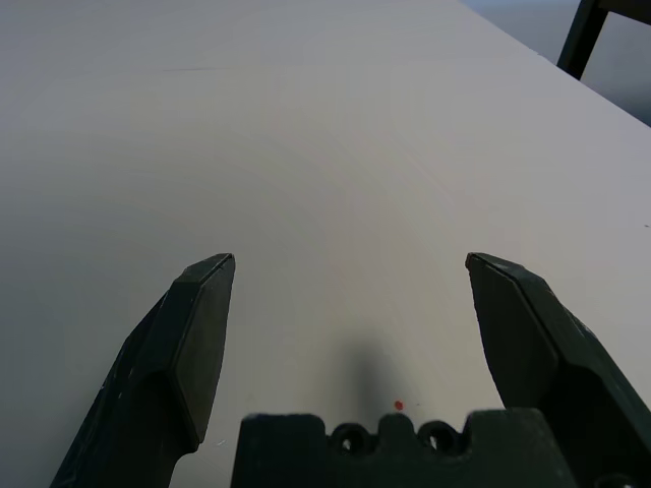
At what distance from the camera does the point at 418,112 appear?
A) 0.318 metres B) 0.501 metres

A) 0.318 metres

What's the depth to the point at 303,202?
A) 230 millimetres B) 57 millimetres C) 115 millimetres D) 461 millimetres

A) 230 millimetres

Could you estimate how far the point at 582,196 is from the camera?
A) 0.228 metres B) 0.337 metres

A) 0.228 metres

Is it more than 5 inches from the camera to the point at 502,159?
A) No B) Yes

B) Yes

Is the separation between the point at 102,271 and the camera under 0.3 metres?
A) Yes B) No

A) Yes

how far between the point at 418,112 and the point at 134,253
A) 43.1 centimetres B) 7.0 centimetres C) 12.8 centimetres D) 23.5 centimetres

D) 23.5 centimetres

